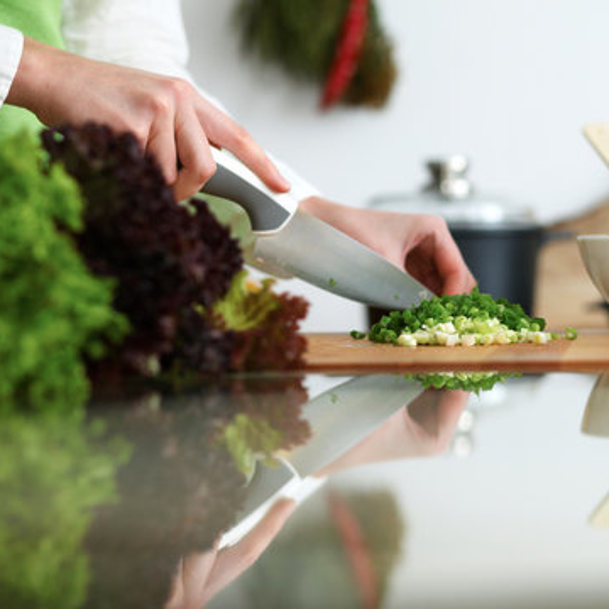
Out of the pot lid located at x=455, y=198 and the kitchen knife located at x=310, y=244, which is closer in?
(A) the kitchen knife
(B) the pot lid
A
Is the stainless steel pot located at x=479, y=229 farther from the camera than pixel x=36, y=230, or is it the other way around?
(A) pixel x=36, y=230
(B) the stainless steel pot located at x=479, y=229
B
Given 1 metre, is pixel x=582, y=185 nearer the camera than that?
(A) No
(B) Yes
A
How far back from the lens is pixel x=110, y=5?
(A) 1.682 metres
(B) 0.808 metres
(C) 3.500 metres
A
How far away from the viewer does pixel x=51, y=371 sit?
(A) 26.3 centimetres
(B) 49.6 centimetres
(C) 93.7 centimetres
C
